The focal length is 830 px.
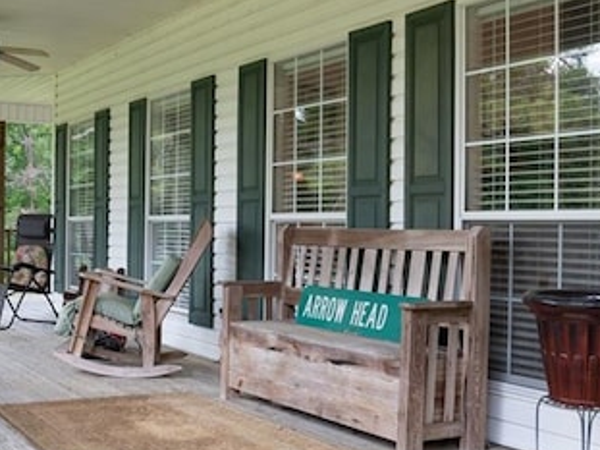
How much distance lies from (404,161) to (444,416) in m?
1.40

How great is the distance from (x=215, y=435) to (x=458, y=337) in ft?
3.83

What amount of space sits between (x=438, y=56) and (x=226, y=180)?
2.33m

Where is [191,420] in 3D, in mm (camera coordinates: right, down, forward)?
(-530, 953, 4002)

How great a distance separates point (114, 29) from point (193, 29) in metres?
1.12

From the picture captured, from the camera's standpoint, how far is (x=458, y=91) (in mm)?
4077

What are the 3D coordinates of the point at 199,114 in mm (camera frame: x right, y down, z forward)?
(-777, -846, 6346)

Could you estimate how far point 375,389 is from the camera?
141 inches

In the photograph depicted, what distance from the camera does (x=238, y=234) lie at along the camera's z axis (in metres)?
5.88

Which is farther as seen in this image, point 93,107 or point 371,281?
point 93,107

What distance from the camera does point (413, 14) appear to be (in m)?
4.33

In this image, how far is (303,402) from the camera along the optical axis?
157 inches

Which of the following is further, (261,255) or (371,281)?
(261,255)

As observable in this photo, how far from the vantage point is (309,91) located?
5.28 meters

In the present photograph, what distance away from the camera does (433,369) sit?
3448mm

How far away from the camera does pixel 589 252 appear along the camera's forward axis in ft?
11.5

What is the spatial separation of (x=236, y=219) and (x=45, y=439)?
2.66 m

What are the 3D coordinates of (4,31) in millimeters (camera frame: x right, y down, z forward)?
(-2686, -1754, 7378)

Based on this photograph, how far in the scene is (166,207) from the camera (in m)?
7.04

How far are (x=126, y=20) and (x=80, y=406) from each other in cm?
384

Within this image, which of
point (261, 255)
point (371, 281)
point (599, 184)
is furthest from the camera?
point (261, 255)

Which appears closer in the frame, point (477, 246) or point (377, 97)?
point (477, 246)

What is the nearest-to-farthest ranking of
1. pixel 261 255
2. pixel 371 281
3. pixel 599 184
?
pixel 599 184
pixel 371 281
pixel 261 255
